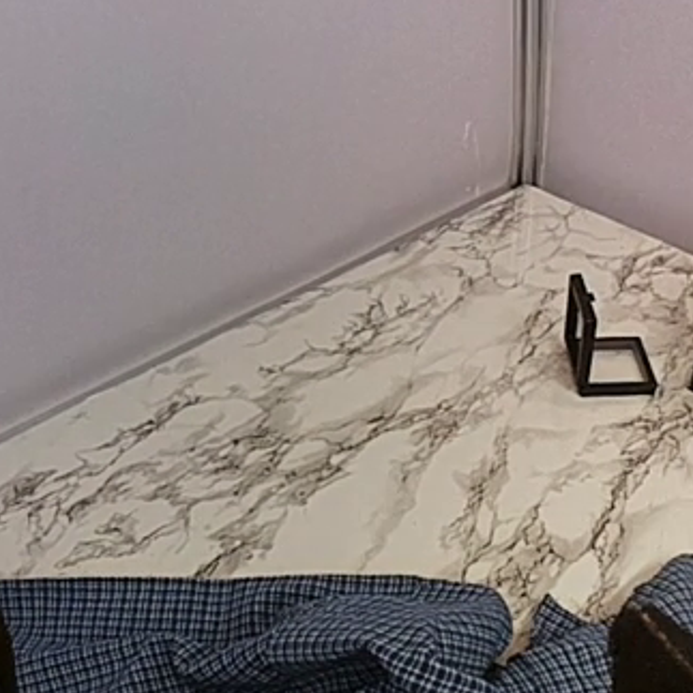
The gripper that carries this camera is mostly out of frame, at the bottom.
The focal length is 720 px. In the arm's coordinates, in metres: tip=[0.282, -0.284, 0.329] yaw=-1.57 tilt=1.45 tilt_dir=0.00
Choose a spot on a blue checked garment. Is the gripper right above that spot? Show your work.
Blue checked garment: pixel (140, 668)
Going straight down, the gripper lands: below the picture
Offset right in the picture ≈ -0.116 m
Offset up in the picture ≈ 0.147 m
Picture right, in the arm's axes = (cos(yaw), sin(yaw)) = (cos(-1.57), sin(-1.57)) = (0.001, -1.000)
Picture up, in the arm's axes = (-sin(yaw), cos(yaw)) = (1.000, 0.001)
Move = offset right × picture right + offset up × picture up = -0.116 × (0.001, -1.000) + 0.147 × (1.000, 0.001) = (0.147, 0.116) m
Goal = tip + move = (0.282, -0.284) + (0.147, 0.116) = (0.429, -0.168) m
Distance to move = √(0.147² + 0.116²) = 0.187 m
Lined up (within 0.02 m)? 0.187 ≥ 0.02, so no
